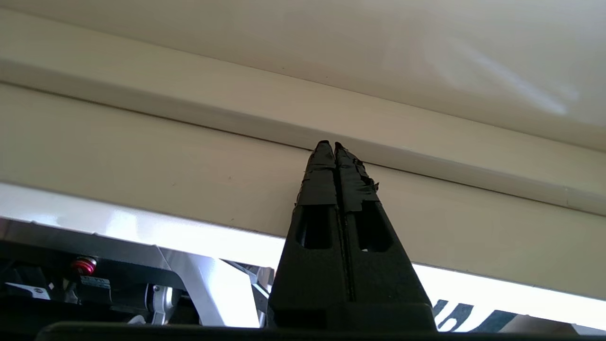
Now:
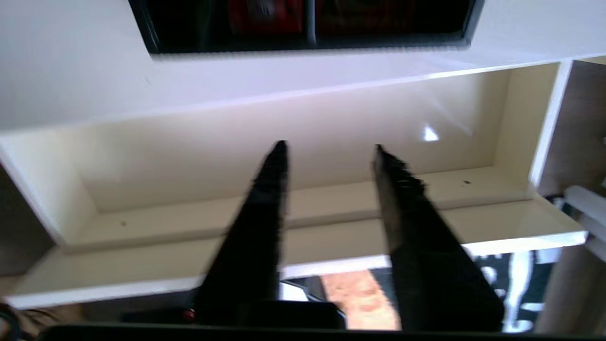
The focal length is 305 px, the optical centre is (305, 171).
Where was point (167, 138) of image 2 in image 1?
out of view
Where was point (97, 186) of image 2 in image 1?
out of view
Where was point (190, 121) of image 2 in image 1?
out of view
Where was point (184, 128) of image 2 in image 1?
out of view
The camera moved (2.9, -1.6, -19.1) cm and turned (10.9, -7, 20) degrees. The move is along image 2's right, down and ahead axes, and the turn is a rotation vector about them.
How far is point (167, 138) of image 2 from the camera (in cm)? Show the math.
In image 1: out of view, so can't triangulate
Depth by eye ≈ 35.4 cm
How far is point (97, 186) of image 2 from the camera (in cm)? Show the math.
In image 1: out of view, so can't triangulate
Depth by eye ≈ 38.9 cm
